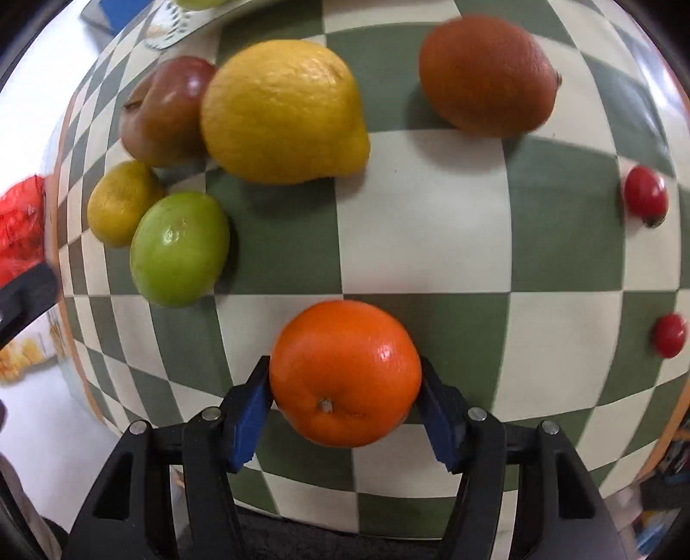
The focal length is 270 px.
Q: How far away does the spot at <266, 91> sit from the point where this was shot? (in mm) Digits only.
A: 68
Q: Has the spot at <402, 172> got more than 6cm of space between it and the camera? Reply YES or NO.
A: YES
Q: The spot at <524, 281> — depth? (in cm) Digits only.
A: 11.0
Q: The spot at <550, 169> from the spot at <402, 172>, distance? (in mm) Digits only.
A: 81
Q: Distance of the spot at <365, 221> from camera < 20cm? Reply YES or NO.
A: YES
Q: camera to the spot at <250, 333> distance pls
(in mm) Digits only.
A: 153
